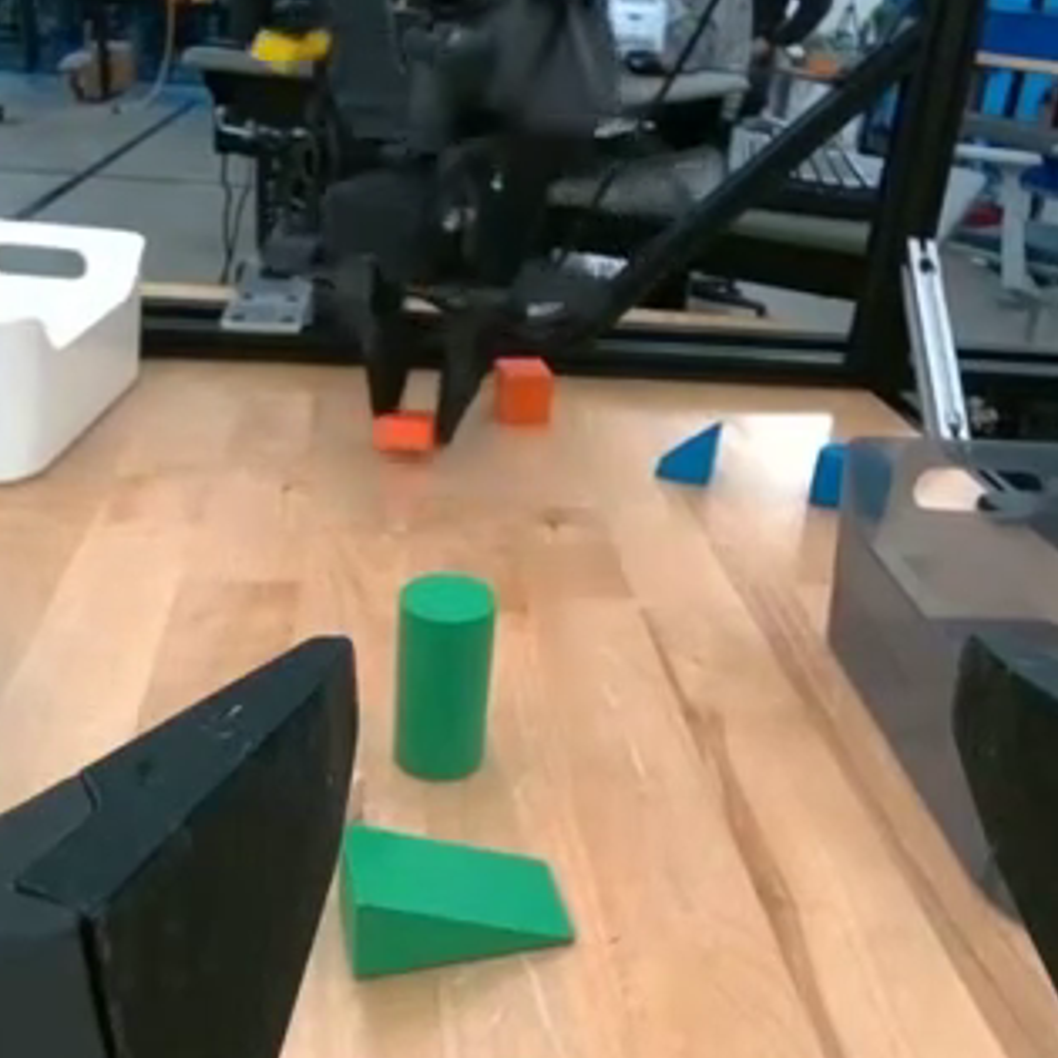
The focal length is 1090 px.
### Based on this photo, what's the distance between the orange block near column 522, row 371 and the green cylinder near column 448, row 602?
A: 1140 millimeters
B: 608 millimeters
C: 324 millimeters
C

### Would the green cylinder near column 448, row 602 go between two walls 10 millimeters apart?
A: No
B: Yes
A

### Along its longest axis, how long is the green cylinder near column 448, row 602?
A: 64 millimeters
B: 34 millimeters
C: 17 millimeters
A

### Is the orange block near column 522, row 371 nearer to the camera than the green cylinder near column 448, row 602, or the other way round?
A: the green cylinder
B: the orange block
A

